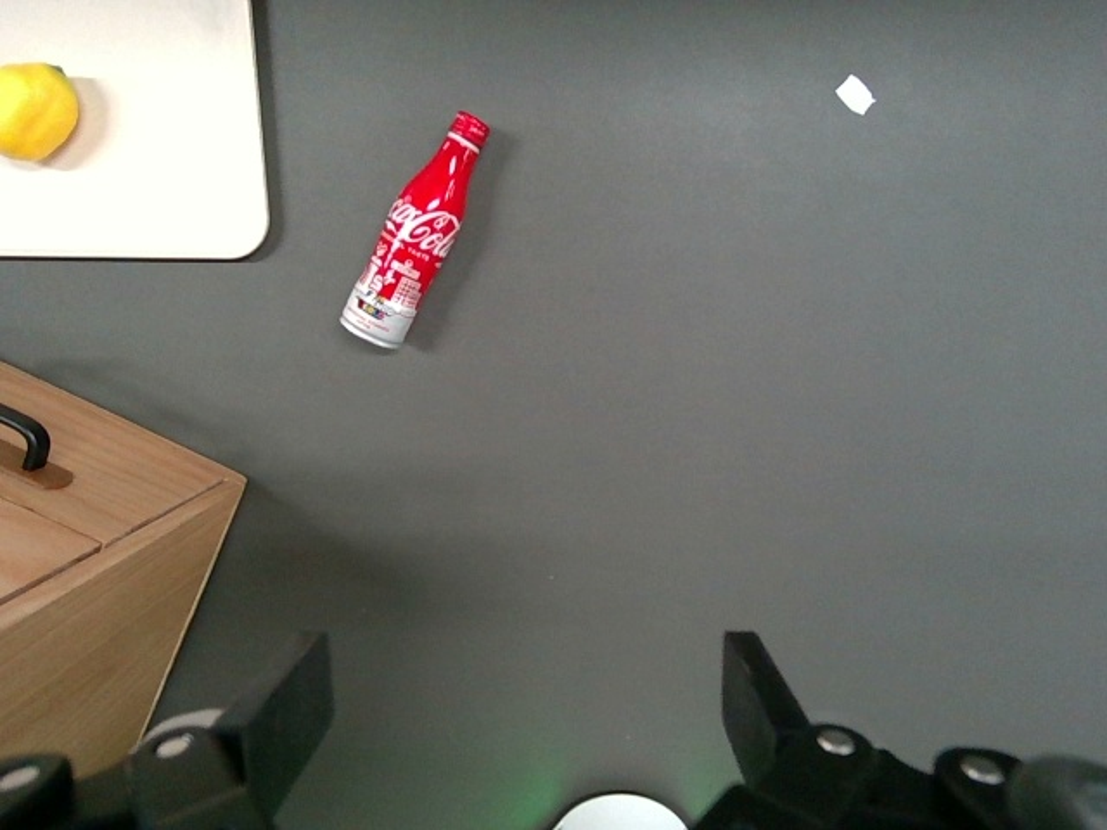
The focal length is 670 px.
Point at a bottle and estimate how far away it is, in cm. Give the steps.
Pixel: (414, 232)
Edges: (365, 341), (476, 118)
Size in the image = sqrt((476 - 365)**2 + (341 - 118)**2) = 249 px
Actual size ~ 18.8 cm
Depth = focal length * actual size / size in the image = 670 * 18.8 / 249 = 50.6 cm
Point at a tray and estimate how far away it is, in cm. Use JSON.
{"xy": [172, 191], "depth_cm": 54.2}
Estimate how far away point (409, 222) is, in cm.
48.9
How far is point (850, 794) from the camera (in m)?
0.083
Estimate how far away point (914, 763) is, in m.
0.649
